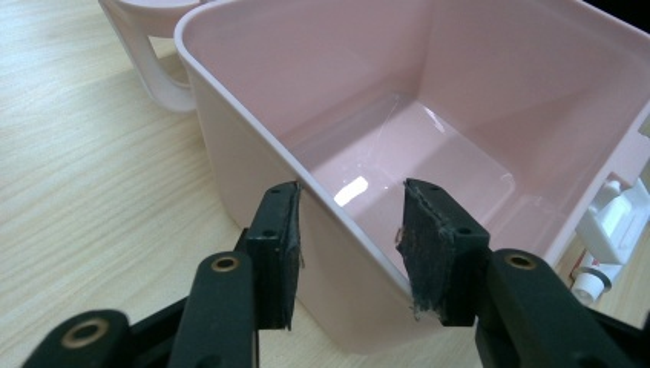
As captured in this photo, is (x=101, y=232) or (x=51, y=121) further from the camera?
(x=51, y=121)

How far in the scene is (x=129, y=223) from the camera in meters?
0.215

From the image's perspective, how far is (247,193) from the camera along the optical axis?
0.169 m

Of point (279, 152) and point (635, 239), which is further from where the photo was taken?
point (635, 239)

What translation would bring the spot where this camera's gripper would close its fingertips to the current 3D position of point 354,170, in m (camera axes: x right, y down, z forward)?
(0.013, -0.018, 0.143)

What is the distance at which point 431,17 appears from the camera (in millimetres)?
256

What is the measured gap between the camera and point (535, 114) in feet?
0.795

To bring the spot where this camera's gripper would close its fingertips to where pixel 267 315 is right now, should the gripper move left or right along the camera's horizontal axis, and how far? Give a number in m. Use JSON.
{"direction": "left", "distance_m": 0.022}

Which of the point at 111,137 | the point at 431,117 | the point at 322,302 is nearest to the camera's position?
the point at 322,302

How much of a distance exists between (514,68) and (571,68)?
0.034 metres

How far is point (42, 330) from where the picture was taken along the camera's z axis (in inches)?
6.95

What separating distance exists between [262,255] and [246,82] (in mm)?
143

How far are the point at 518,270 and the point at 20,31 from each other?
0.418m

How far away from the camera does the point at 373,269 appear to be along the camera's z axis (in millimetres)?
91

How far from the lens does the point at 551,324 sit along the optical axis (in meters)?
0.052

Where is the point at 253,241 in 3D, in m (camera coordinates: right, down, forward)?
(-0.015, 0.012, 0.071)

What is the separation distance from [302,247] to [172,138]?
0.564ft

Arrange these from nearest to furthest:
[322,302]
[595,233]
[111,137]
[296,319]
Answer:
[322,302]
[296,319]
[595,233]
[111,137]

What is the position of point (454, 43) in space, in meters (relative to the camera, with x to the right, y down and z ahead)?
(0.100, -0.109, 0.257)

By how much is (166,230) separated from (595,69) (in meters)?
0.291

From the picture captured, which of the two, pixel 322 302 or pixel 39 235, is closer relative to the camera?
pixel 322 302

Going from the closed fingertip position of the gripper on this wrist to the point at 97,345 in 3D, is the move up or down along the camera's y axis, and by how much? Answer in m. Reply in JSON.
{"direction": "down", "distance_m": 0.017}

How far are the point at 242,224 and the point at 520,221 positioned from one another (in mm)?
200

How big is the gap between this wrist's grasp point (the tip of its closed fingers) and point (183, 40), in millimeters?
91

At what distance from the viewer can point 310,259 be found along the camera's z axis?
139 mm

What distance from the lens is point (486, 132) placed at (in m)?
0.275

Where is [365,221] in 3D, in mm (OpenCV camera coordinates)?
(29, 26, 235)
